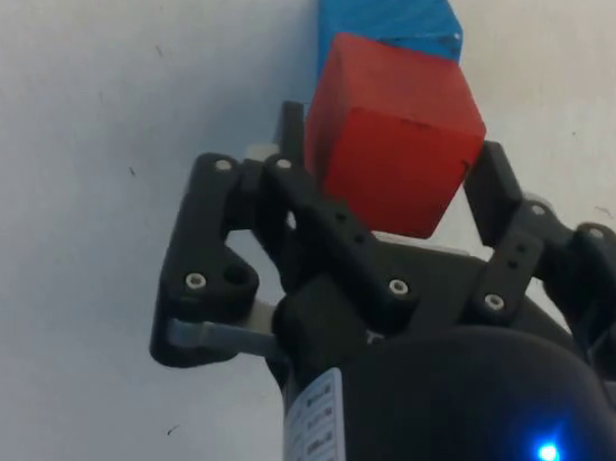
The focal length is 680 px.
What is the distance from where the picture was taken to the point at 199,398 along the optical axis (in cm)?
48.7

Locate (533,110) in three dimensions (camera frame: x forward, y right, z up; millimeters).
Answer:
(335, 110, 59)

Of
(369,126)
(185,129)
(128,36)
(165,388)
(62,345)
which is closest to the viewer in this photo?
(369,126)

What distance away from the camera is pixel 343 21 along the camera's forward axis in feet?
0.852

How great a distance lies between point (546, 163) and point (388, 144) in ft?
0.574

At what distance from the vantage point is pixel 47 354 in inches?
17.40

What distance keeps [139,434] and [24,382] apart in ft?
0.323

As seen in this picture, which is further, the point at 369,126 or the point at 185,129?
the point at 185,129

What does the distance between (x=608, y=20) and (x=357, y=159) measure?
161 mm

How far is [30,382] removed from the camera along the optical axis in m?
0.461

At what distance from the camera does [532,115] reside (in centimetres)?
33.7

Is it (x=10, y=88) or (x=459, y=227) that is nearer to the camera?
(x=10, y=88)

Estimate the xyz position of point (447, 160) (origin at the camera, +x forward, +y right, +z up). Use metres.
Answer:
(0.218, 0.044, 0.022)

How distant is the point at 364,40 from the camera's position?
0.799 ft

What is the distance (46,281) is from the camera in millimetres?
397

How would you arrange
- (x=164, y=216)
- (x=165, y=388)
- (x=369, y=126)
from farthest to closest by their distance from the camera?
(x=165, y=388)
(x=164, y=216)
(x=369, y=126)

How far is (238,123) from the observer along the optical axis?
0.331 meters

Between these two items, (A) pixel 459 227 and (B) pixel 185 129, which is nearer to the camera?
(B) pixel 185 129

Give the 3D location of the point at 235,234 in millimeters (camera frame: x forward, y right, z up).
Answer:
(380, -40, -2)

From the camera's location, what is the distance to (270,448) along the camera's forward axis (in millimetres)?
539

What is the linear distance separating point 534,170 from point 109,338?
10.86 inches

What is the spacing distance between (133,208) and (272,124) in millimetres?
91

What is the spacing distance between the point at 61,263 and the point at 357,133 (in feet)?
0.785
